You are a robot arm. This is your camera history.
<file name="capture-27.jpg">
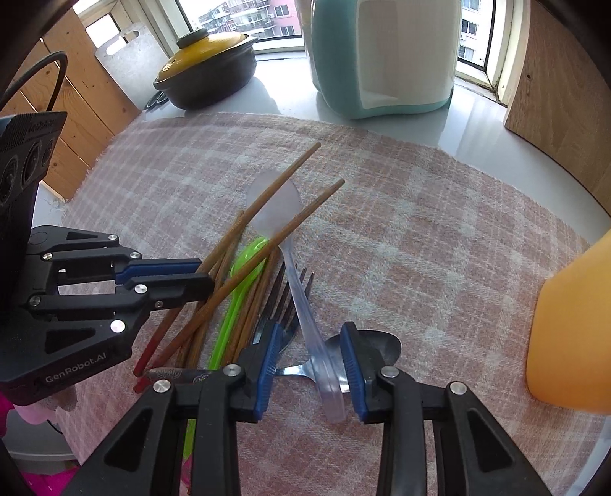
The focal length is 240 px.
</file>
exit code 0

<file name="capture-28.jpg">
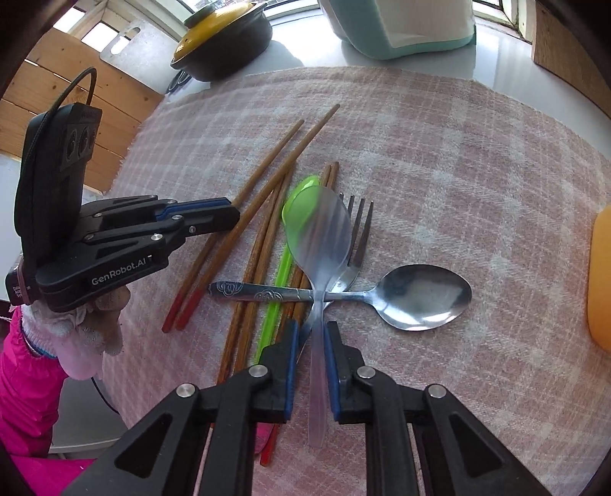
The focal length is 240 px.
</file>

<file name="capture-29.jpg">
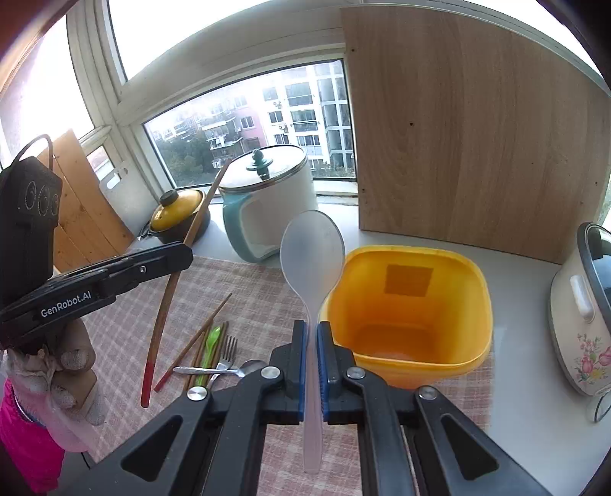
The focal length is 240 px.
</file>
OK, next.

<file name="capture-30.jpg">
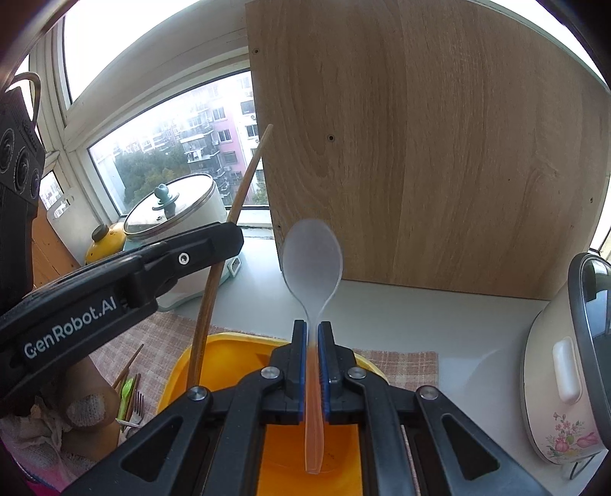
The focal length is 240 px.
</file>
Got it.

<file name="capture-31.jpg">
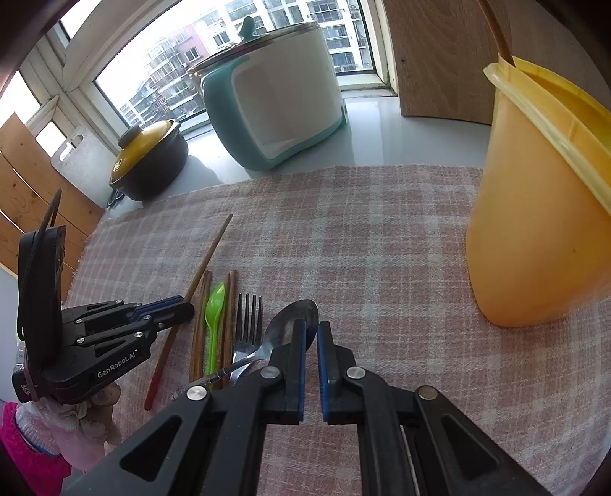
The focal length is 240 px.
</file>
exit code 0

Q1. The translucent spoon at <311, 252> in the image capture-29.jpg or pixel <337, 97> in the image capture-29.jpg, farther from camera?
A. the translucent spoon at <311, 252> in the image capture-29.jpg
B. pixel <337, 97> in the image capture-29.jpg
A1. B.

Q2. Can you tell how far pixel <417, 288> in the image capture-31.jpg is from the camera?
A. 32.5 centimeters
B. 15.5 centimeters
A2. B.

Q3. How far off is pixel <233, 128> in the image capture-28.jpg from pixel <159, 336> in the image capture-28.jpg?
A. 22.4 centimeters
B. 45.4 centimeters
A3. A.

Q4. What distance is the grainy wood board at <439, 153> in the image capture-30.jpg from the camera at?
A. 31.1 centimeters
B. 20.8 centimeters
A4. B.

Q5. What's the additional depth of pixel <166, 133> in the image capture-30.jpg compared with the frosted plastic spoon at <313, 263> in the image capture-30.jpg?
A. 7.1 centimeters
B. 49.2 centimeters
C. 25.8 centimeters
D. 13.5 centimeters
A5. C.

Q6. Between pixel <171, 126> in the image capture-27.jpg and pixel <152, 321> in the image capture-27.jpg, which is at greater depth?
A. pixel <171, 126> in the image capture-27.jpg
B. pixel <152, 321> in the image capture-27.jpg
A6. A.

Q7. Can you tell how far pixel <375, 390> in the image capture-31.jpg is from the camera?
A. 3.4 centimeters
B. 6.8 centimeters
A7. B.

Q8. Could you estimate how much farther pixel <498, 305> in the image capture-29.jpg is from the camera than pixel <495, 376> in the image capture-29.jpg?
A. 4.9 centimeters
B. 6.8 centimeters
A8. B.

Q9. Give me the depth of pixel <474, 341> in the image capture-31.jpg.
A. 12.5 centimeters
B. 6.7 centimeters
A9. A.

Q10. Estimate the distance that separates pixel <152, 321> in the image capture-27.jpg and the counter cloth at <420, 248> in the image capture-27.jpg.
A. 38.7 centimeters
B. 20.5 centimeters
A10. B.

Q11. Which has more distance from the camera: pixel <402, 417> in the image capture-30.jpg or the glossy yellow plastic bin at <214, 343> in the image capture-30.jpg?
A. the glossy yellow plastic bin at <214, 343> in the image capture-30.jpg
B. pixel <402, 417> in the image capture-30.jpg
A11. A.

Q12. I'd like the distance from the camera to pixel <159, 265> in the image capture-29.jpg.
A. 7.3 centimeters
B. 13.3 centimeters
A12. B.

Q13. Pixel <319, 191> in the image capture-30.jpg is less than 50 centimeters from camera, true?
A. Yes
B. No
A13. A.

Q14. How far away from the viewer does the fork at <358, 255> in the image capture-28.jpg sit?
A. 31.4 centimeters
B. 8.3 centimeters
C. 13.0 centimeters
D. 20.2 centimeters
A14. C.

